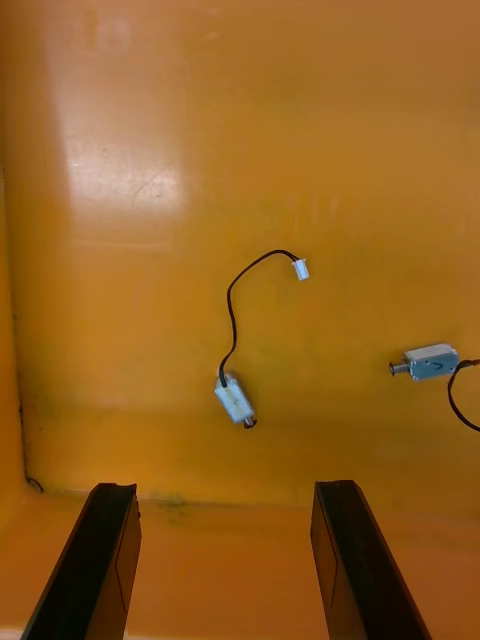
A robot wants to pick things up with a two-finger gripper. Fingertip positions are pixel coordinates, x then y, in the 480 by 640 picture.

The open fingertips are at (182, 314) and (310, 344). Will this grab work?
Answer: No

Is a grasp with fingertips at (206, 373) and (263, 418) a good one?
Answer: No

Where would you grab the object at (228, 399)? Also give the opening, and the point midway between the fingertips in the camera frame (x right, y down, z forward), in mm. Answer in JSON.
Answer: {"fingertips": [[198, 403], [267, 379]], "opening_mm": 35, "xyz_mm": [1, 38, 187]}

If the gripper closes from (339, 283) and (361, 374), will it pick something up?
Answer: No

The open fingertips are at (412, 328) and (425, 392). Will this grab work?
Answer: Yes

